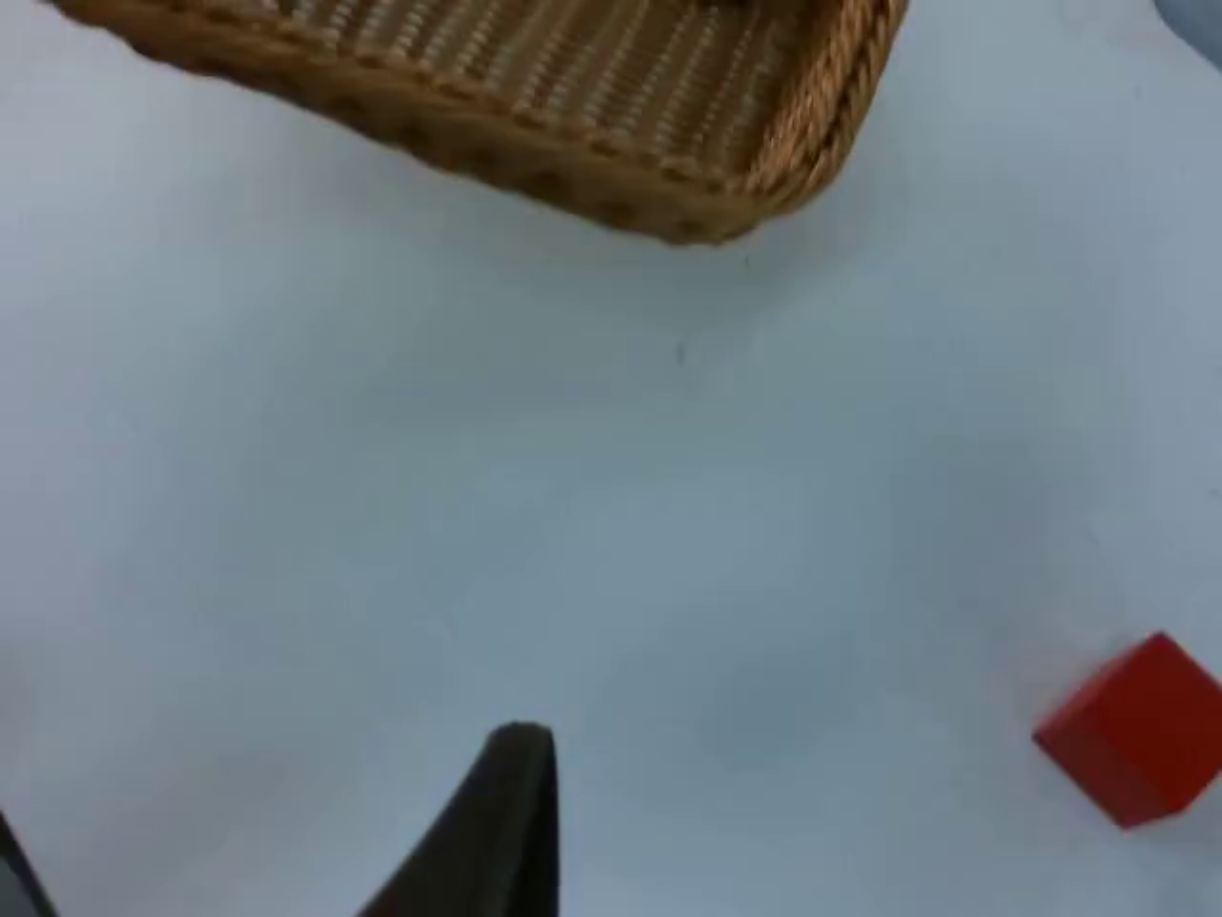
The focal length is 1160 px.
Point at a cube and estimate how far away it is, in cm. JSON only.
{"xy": [1142, 728], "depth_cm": 42.3}
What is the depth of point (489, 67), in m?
0.528
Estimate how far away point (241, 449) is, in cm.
50.4
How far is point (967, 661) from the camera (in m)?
0.480
